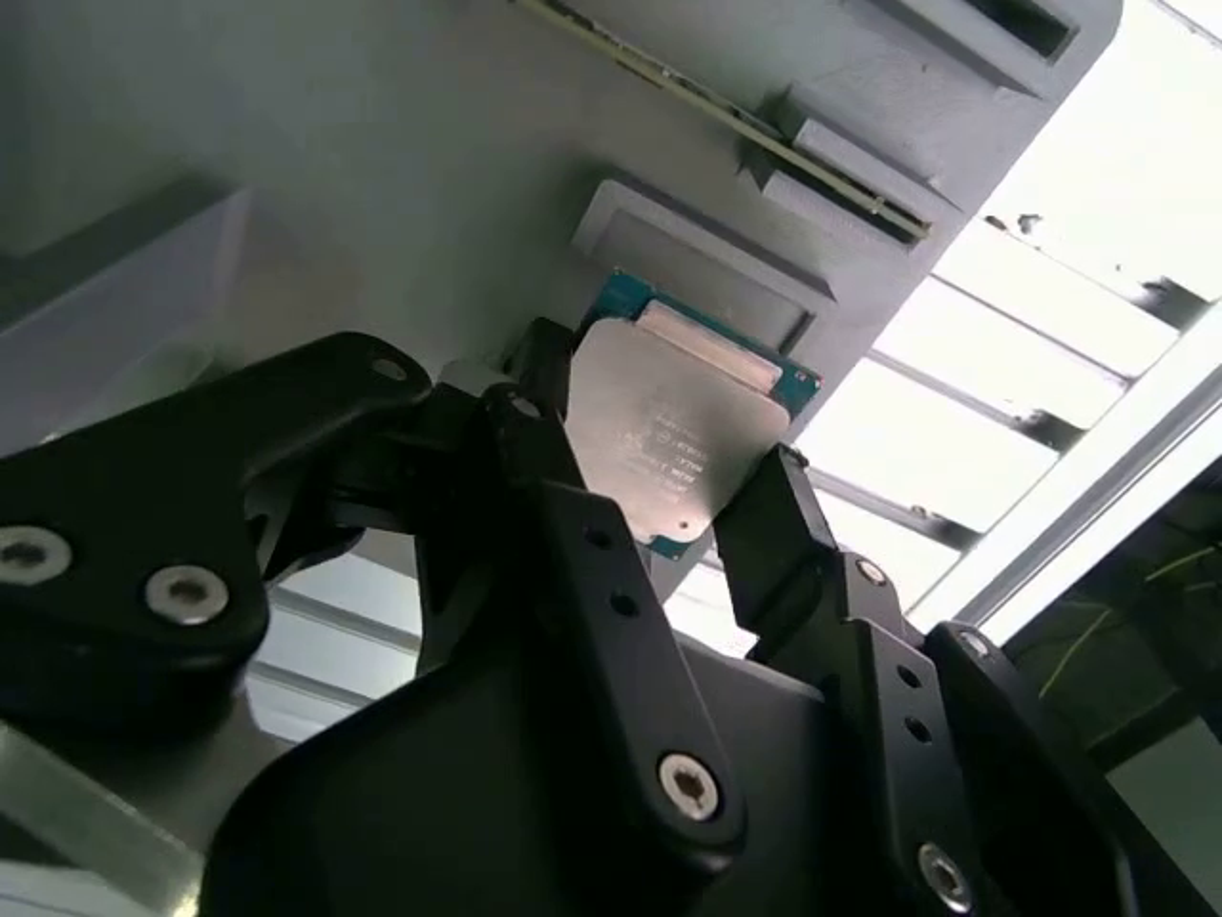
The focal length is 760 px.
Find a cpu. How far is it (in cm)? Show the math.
Position in the image: (674, 430)
Opposite edges: (572, 365), (750, 472)
Size in pixels = sqrt((750 - 572)^2 + (472 - 365)^2) = 208 px
Actual size ≈ 4.1 cm
Depth = focal length * actual size / size in pixels = 760 * 4.1 / 208 = 15.0 cm
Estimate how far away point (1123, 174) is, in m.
0.163
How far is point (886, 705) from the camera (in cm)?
8.4
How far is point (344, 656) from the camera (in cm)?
26.0
